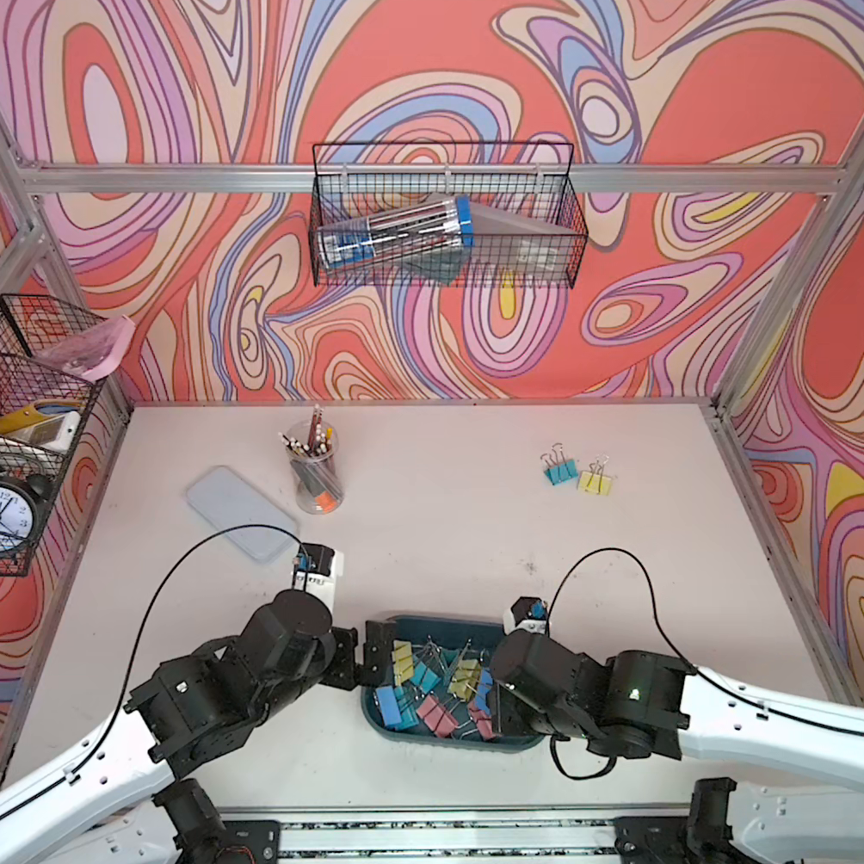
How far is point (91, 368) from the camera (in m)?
0.786
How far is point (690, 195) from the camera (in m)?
0.960
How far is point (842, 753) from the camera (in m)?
0.459
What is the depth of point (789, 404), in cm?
107.7
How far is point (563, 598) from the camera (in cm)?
71.7
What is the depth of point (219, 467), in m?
1.113
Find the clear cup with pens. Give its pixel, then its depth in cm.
(311, 451), 94.8 cm
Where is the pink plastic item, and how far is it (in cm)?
(93, 353), 78.6 cm
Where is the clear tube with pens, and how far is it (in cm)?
(435, 228), 79.7 cm
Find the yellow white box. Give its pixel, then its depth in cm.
(54, 424), 75.6 cm
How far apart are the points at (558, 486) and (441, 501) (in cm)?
20.8
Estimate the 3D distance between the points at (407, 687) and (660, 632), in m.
0.395
